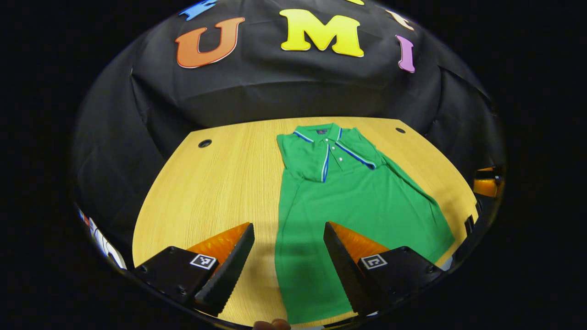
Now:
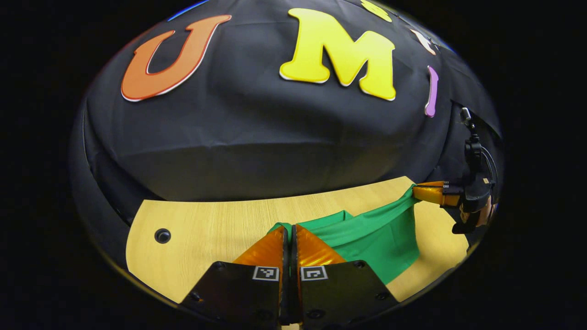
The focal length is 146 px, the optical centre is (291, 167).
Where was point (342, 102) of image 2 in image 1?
[322, 59]
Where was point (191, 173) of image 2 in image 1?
[231, 104]
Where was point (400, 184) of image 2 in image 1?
[393, 124]
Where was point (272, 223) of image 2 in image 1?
[282, 130]
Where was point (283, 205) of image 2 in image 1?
[291, 121]
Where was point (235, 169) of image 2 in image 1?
[260, 99]
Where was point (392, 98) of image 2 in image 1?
[361, 55]
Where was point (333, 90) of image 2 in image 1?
[315, 53]
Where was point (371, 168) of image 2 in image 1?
[358, 104]
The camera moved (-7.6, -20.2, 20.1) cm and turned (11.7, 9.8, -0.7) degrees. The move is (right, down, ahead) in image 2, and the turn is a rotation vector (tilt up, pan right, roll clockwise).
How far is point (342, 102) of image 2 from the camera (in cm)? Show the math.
In image 1: (322, 59)
Lens distortion: too large to triangulate
Depth ≈ 29.4 cm
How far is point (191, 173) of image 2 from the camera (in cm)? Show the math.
In image 1: (231, 104)
Lens distortion: too large to triangulate
Depth ≈ 29.2 cm
